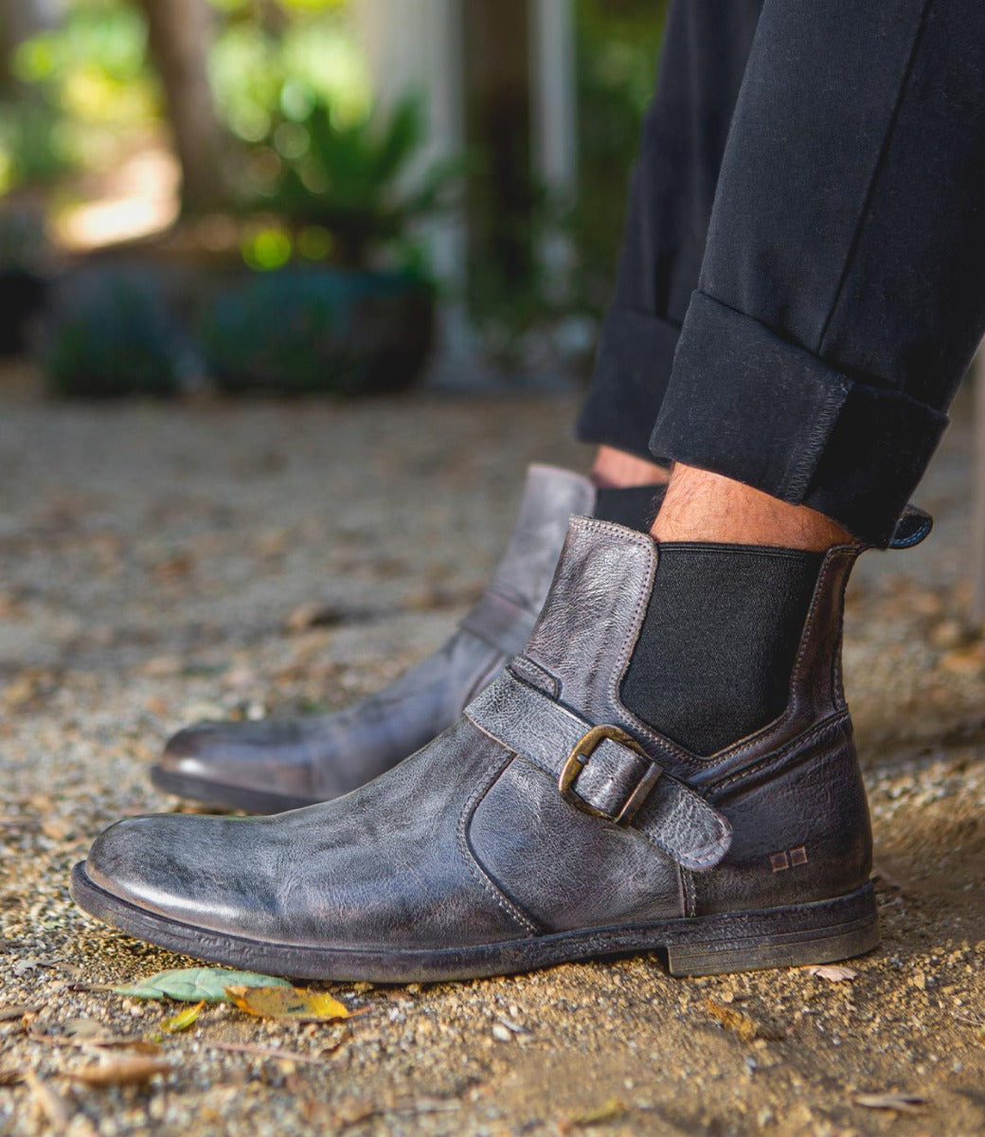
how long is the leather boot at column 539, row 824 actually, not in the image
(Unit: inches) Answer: My estimate is 11.7 inches.
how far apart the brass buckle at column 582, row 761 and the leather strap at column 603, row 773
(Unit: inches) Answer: That's roughly 0.4 inches.
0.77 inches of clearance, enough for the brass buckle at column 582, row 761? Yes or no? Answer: No
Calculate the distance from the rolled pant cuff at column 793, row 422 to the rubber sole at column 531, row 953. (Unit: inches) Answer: That's roughly 8.8 inches.
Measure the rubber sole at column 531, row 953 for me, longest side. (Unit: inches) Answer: Best guess, 12.1 inches.
